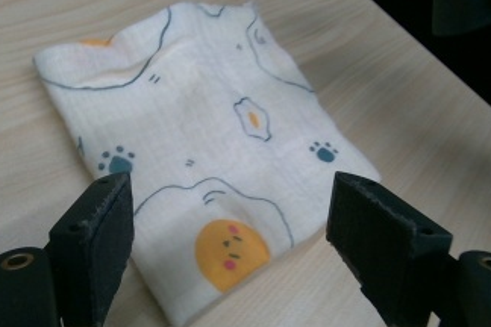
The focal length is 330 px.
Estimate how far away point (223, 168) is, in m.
0.163
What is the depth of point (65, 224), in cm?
6.9
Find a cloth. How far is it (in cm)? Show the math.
Pixel: (184, 97)
Opposite edges: (121, 30), (278, 254)
Span in pixels = √((278 − 121)² + (254 − 30)²) = 274 px
True span ≈ 13.9 cm
Distance = focal length × true span / span in pixels = 330 × 13.9 / 274 = 16.7 cm
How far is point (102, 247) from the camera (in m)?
0.074
